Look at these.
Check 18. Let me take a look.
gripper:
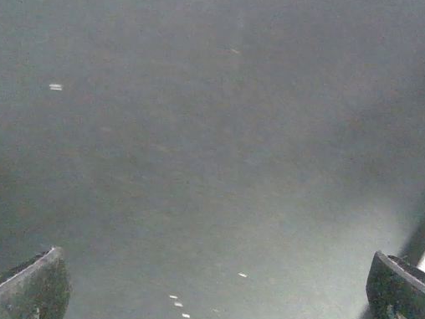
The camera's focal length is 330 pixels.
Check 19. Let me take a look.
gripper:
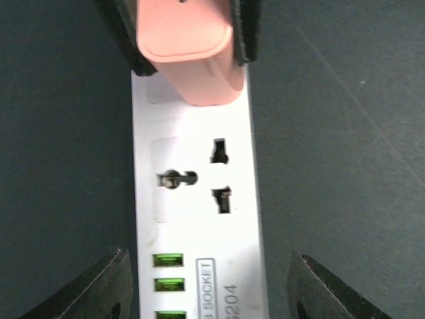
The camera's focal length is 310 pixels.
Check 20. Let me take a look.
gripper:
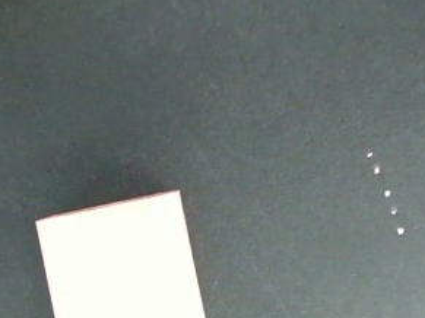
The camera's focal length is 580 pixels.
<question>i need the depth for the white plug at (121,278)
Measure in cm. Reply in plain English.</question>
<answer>It's 15.9 centimetres away.</answer>
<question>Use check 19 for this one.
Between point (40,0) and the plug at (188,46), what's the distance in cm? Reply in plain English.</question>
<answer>About 15.1 centimetres.</answer>
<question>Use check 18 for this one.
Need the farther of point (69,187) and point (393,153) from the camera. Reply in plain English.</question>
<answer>Point (393,153).</answer>
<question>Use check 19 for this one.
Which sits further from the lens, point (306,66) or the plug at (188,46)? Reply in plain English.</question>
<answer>Point (306,66) is more distant.</answer>
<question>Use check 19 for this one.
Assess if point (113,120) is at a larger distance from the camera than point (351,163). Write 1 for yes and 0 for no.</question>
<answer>1</answer>
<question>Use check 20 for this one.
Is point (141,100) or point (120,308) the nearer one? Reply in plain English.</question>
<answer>Point (120,308), it seems.</answer>
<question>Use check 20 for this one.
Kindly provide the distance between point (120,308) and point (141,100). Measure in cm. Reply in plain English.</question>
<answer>Straight line: 6.7 centimetres.</answer>
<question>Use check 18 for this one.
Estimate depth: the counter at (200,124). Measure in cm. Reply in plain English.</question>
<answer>Approximately 25.3 centimetres.</answer>
